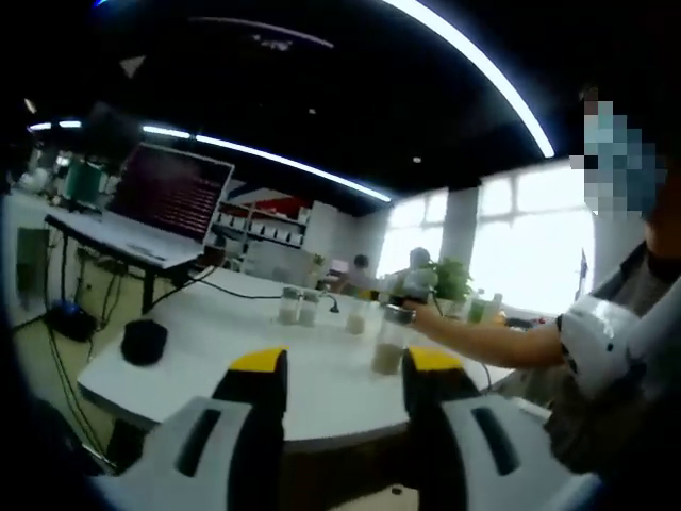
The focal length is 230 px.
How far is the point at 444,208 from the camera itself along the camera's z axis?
3.462 m

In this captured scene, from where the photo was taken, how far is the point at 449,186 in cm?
340.6

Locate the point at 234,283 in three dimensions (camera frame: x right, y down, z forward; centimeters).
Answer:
(-46.4, 13.0, 83.9)

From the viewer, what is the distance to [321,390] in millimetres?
260

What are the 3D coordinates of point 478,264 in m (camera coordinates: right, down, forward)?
(1.788, 0.162, 2.618)

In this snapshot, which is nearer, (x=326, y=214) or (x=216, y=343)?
(x=216, y=343)

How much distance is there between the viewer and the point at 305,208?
5.540 m

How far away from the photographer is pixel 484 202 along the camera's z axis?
2.700 m

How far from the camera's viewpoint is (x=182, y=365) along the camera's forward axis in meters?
0.193

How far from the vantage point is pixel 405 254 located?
4.088 m

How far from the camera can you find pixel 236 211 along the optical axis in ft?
15.835

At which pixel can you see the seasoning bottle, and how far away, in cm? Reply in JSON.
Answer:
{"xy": [389, 339], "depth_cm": 37.2}

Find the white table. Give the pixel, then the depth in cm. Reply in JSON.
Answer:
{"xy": [213, 351], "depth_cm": 26.4}

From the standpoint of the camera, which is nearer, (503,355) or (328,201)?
(503,355)

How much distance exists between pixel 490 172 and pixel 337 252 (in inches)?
160.58

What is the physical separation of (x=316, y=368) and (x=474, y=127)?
3.003 m

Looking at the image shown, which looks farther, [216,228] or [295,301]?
[216,228]

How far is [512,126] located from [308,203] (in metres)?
4.849

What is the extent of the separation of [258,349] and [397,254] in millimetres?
4165
